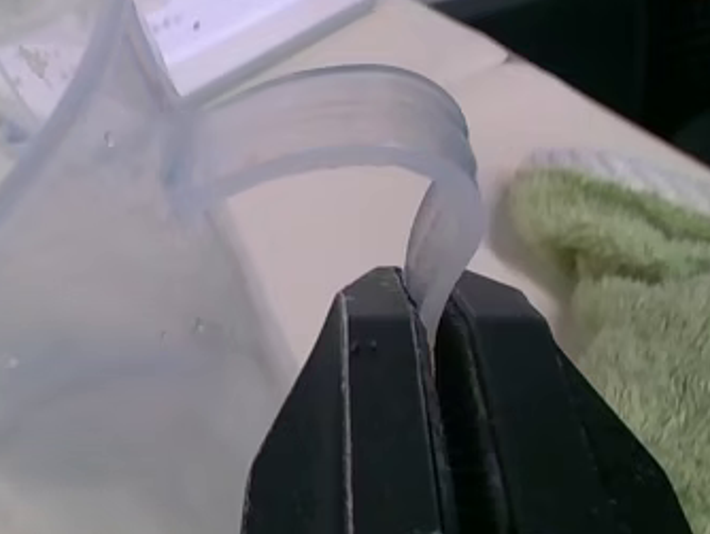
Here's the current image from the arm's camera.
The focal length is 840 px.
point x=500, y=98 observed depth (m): 0.34
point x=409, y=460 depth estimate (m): 0.06
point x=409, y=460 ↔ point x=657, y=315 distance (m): 0.15
